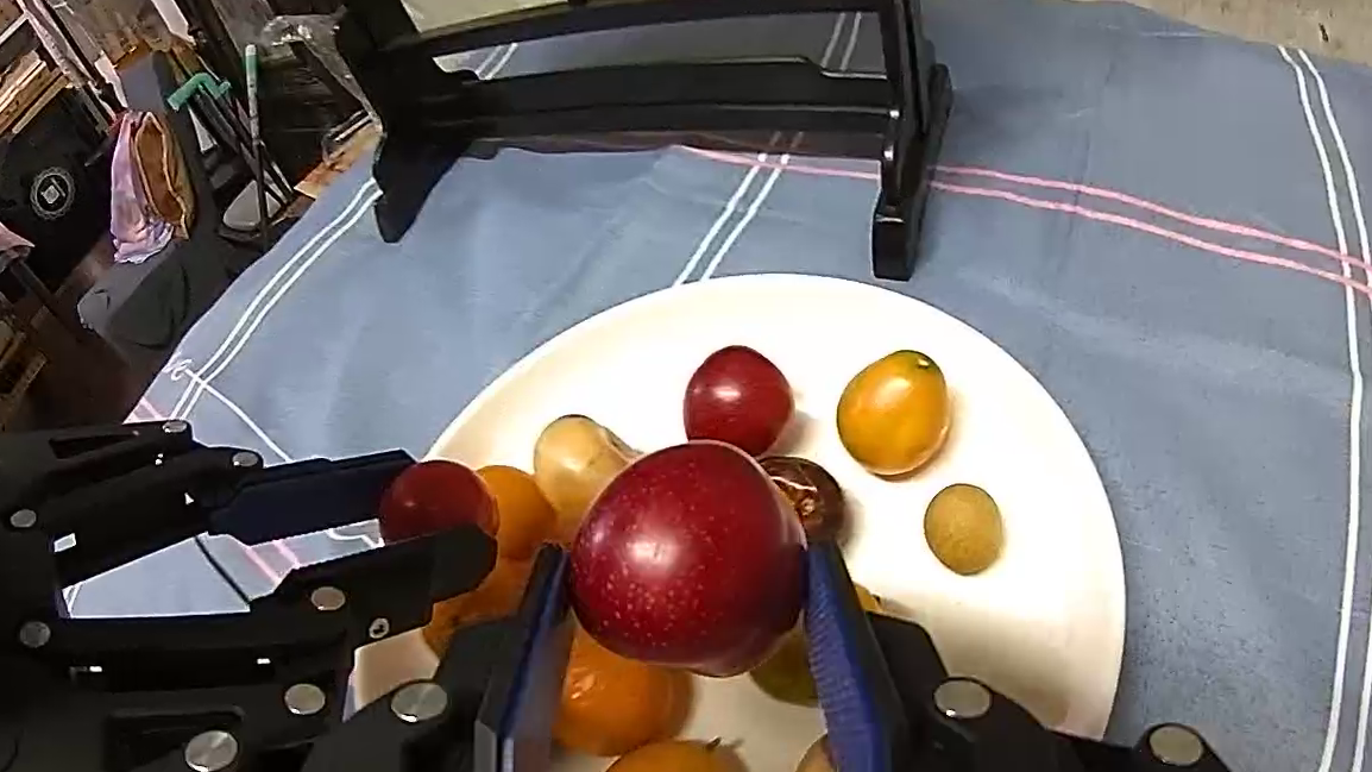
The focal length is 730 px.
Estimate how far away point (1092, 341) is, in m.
0.25
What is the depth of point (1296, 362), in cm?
21.0
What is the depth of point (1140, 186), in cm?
28.6
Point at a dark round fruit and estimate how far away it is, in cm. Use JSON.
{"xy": [819, 500], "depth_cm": 22.7}
